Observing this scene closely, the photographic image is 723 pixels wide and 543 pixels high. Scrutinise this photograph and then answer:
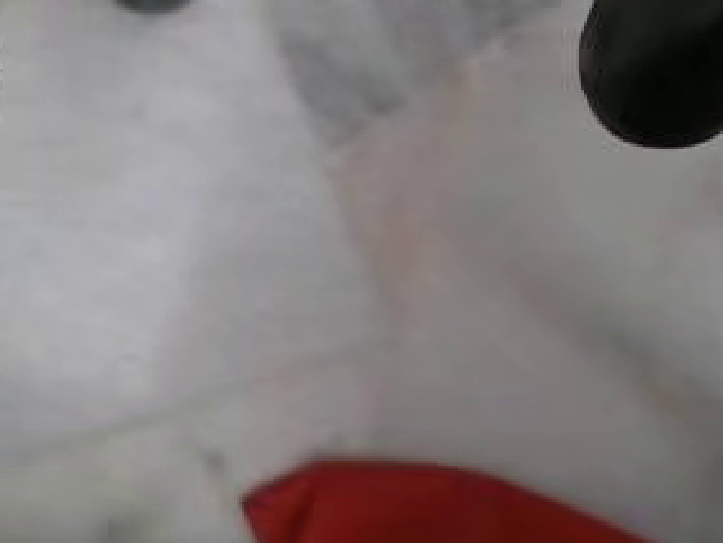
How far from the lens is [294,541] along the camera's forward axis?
626 millimetres

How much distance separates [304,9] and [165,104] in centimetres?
10.2

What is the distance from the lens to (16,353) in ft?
1.990

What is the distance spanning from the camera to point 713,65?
84 mm

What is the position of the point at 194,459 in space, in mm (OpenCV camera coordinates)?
(-106, 118, 647)

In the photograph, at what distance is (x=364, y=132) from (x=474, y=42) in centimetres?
9.0

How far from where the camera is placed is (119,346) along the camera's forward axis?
62.0 cm

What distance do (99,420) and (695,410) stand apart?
16.35 inches

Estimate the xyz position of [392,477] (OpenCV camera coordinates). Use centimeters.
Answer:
(1.8, 12.8, 65.6)

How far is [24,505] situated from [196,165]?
23.5 cm

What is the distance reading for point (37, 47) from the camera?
1.860 ft

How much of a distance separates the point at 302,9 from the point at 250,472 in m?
0.293

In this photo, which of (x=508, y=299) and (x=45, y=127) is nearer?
(x=45, y=127)

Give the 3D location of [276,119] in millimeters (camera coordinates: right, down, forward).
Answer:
(-52, -92, 612)

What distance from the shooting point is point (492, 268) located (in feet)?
2.196

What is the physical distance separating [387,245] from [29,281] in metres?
0.221

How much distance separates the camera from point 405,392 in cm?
67.2

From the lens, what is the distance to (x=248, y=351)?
2.100 ft

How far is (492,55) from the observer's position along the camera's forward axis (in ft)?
2.093
